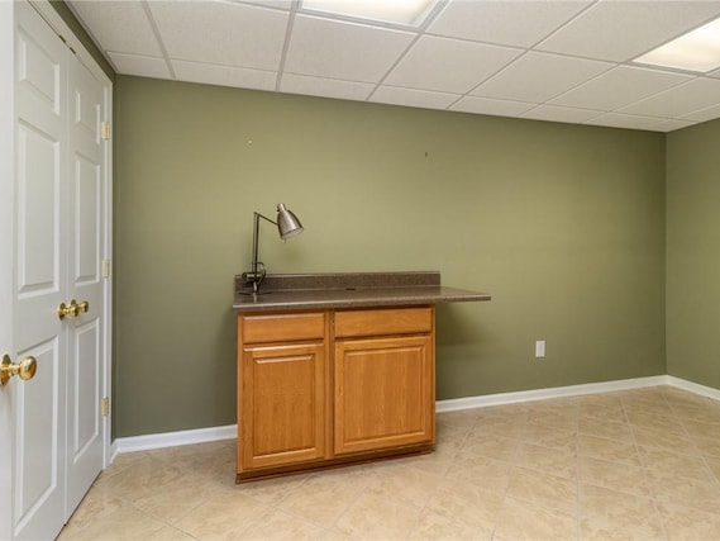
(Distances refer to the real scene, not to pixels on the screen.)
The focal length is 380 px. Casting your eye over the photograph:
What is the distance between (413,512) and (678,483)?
141cm

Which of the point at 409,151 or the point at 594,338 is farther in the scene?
the point at 594,338

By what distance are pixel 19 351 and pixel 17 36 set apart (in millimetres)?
1045

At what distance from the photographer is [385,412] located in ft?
6.89

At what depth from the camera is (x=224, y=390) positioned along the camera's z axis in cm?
241

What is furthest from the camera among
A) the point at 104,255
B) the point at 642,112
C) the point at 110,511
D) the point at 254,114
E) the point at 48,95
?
the point at 642,112

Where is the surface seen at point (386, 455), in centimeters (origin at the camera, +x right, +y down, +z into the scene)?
(15, 105, 217)

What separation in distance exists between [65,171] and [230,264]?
103 cm

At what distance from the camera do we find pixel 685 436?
8.31 feet

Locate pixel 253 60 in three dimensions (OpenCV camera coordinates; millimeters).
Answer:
(-580, -1140, 2049)

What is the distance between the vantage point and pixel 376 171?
271 cm

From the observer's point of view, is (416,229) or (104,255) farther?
(416,229)

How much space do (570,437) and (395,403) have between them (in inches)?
49.4

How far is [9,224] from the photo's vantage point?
0.84 m

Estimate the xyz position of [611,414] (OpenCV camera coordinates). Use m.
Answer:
(1.83, 1.05, 2.86)

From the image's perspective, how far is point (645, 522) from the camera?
67.7 inches

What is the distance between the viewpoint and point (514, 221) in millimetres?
3071

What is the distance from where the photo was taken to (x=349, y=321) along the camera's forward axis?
2.02 m

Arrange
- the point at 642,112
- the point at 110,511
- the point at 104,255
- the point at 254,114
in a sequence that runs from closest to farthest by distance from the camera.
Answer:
1. the point at 110,511
2. the point at 104,255
3. the point at 254,114
4. the point at 642,112

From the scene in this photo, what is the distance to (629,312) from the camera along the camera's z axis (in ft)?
11.2

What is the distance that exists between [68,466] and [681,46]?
3.63 metres

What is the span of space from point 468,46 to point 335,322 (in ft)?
5.16

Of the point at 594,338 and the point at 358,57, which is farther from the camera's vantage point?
the point at 594,338
